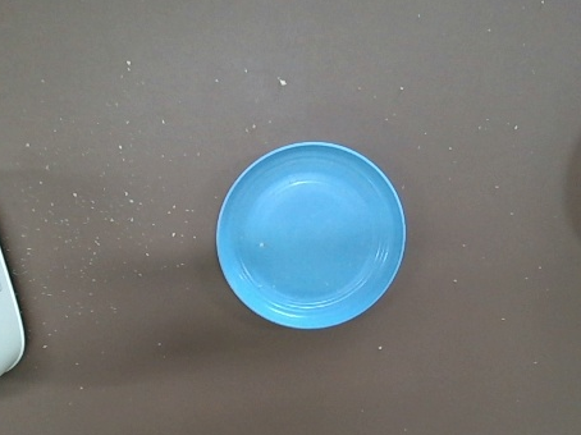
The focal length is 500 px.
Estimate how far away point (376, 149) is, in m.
0.52
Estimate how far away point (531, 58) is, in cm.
50.2
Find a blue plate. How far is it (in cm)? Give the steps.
Pixel: (310, 221)
Endpoints: (216, 235), (405, 235)
Size in the image = 405 - 216 = 189 px
Physical size ≈ 19.7 cm
Depth = focal length × physical size / size in the image = 500 × 19.7 / 189 = 52.1 cm
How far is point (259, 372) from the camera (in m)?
0.58
